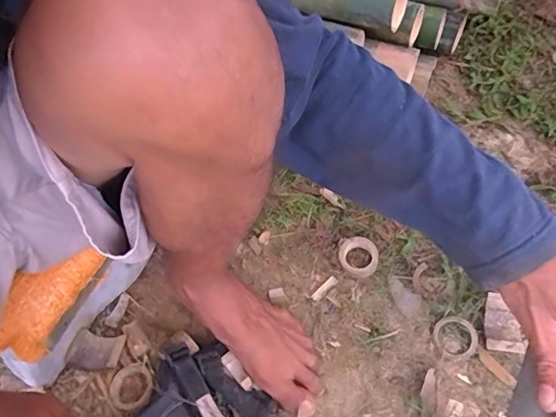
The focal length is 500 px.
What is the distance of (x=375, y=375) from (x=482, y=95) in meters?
0.505

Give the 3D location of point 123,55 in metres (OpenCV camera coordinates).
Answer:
(-0.064, -0.063, 0.205)

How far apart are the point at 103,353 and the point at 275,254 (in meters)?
0.264

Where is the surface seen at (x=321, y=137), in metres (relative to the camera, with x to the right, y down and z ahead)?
(0.039, -0.064, 0.445)

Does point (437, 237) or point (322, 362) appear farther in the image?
point (322, 362)

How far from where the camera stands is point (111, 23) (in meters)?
0.199

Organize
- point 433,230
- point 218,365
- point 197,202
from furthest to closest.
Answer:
point 218,365
point 433,230
point 197,202

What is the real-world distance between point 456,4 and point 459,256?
18.67 inches

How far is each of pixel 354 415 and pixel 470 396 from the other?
0.141 meters

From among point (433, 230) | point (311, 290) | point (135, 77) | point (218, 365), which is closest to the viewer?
point (135, 77)

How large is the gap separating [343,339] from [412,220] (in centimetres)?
25.2

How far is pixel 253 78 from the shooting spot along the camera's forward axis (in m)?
0.231

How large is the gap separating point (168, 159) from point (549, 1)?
3.066 feet

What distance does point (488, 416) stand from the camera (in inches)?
22.84

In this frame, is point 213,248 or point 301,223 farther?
point 301,223

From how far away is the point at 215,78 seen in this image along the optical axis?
0.715 feet

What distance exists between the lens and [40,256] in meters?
0.501

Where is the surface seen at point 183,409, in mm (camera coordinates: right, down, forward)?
(-110, 232, 574)

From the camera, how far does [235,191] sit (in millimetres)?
320

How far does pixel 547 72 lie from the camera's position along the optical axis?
2.734 feet

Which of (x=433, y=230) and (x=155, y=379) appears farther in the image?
(x=155, y=379)

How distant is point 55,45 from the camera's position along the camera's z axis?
0.207 m

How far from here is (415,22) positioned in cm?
71.8
